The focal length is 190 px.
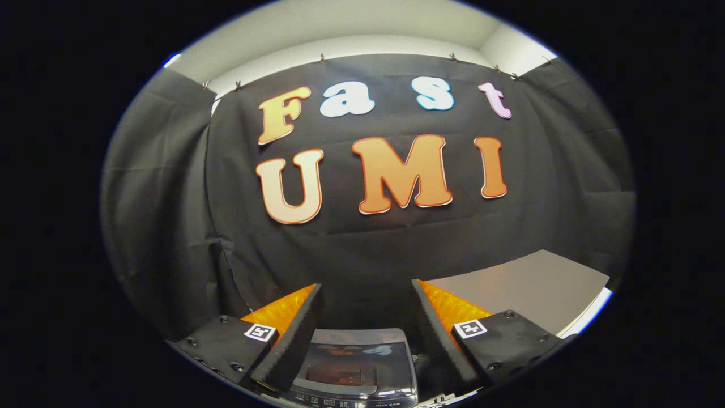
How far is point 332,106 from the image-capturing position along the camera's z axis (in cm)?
68.7

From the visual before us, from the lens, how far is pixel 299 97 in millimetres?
693

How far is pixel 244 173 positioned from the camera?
28.25 inches

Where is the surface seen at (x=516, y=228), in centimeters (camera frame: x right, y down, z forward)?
(72.1, 9.5, 68.0)

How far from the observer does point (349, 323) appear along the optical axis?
769 mm

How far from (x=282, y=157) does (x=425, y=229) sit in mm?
684

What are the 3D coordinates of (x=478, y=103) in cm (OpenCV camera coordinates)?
(54.5, -60.6, 63.8)

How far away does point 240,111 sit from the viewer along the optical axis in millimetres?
686

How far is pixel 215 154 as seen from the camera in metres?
0.66

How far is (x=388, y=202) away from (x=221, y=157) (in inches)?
33.79

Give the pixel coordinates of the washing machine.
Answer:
(355,365)

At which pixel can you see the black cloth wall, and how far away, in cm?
[363, 250], 72.1 cm

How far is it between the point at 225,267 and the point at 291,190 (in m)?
0.56

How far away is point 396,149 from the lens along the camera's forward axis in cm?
67.3

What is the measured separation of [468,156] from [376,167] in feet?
1.30

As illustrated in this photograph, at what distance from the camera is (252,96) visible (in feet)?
2.25
